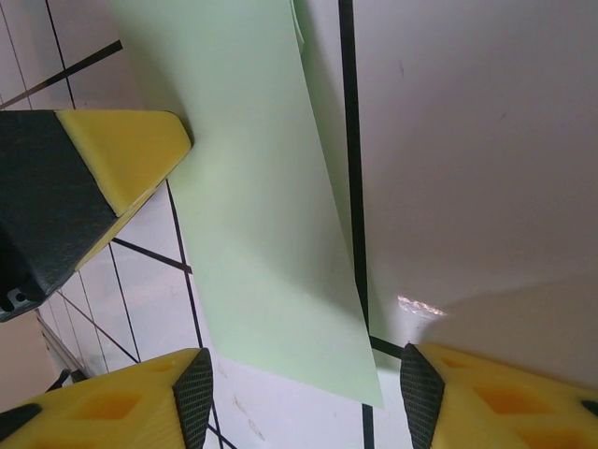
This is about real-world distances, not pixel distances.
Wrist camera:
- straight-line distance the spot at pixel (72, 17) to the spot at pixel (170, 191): 0.108 m
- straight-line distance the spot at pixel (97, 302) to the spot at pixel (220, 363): 0.186 m
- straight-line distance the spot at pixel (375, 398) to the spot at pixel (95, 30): 0.195 m
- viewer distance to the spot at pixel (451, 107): 0.073 m
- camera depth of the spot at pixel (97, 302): 0.309 m
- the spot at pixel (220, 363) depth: 0.177 m
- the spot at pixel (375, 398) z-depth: 0.110 m
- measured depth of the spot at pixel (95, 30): 0.171 m
